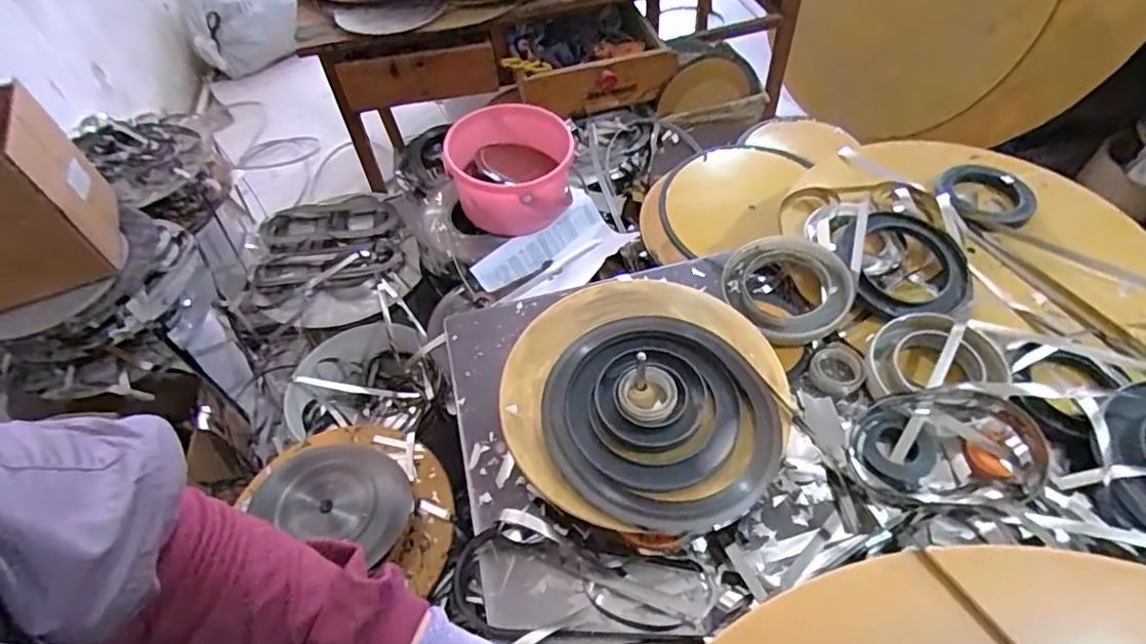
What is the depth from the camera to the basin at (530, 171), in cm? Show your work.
Opposite edges: (442, 156), (575, 156)
Physical size across the view: about 22.8 cm
Size in the image = 575 - 442 = 133 px
Focal length: about 600 px
Distance = focal length * physical size / size in the image = 600 * 22.8 / 133 = 102.9 cm
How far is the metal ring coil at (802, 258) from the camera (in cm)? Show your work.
Opposite edges: (721, 289), (855, 289)
Physical size across the view: about 15.7 cm
Size in the image = 855 - 721 = 134 px
Distance = focal length * physical size / size in the image = 600 * 15.7 / 134 = 70.3 cm
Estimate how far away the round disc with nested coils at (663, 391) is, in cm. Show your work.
Opposite edges: (498, 406), (794, 406)
Physical size across the view: about 30.1 cm
Size in the image = 794 - 498 = 296 px
Distance = focal length * physical size / size in the image = 600 * 30.1 / 296 = 61.0 cm
